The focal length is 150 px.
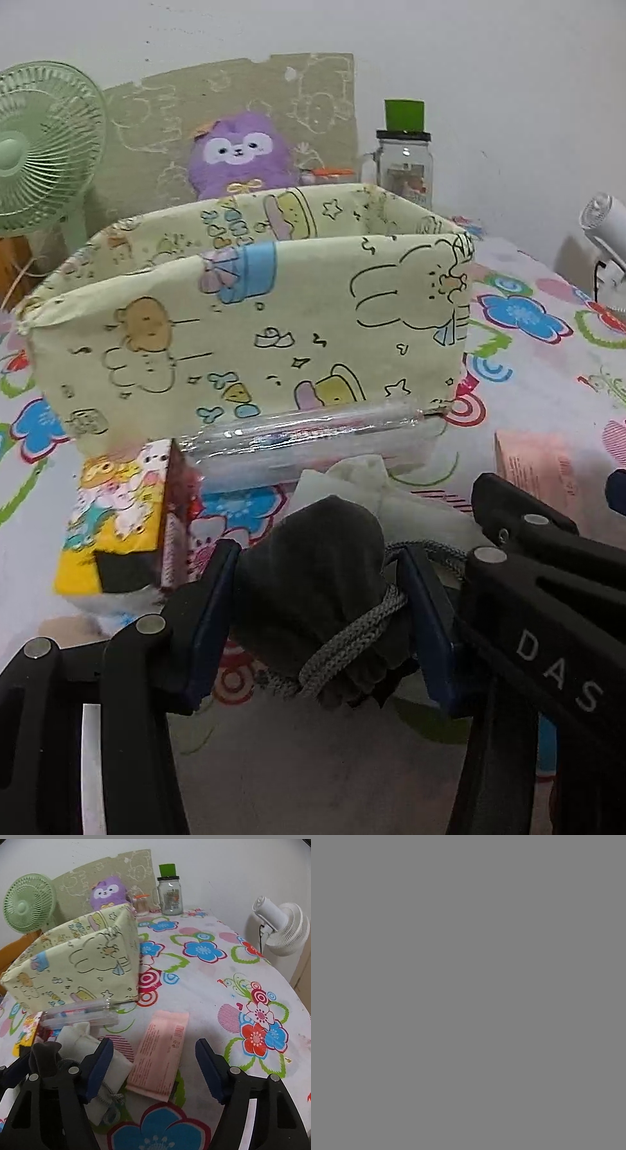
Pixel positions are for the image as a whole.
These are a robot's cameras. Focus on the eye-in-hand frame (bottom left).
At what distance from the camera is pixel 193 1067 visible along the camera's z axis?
0.386ft

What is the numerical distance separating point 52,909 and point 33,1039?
417 millimetres

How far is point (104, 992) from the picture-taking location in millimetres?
162

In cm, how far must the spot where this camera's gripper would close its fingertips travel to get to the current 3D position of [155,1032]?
2.1

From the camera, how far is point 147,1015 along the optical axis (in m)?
0.17

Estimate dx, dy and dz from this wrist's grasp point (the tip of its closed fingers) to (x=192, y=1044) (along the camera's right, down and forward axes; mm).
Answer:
(36, 4, 7)

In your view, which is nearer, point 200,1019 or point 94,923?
point 200,1019

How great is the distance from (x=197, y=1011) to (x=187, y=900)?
0.56 meters

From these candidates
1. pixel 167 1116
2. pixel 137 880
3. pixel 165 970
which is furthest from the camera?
pixel 137 880

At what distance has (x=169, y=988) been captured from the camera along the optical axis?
7.62 inches

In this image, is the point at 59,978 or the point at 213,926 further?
the point at 213,926

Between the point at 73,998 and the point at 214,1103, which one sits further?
the point at 73,998

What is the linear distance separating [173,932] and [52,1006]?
0.29 metres

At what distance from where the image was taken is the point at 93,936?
0.12 meters

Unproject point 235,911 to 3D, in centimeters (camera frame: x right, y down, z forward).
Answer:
(38.3, -40.4, 55.0)

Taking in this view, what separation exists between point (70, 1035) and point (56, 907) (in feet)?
2.10

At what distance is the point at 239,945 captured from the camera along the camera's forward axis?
0.26 metres

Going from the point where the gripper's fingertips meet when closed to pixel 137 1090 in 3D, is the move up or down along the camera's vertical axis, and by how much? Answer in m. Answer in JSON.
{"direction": "down", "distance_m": 0.040}

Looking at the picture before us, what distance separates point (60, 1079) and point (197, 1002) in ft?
0.52

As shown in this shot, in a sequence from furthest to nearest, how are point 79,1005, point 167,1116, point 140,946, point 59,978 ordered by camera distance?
point 140,946, point 79,1005, point 59,978, point 167,1116

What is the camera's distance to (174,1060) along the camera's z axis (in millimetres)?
124

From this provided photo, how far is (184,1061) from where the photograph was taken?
0.405 ft

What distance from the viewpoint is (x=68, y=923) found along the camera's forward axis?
22.4 centimetres

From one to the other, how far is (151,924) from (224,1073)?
40.9 cm

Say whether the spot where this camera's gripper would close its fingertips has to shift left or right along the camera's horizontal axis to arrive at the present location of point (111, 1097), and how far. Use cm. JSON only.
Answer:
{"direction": "left", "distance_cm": 3.7}

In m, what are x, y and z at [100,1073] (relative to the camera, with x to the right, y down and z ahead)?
(-0.035, 0.051, 0.080)

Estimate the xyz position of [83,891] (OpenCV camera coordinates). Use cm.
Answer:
(-29.1, -42.7, 44.0)
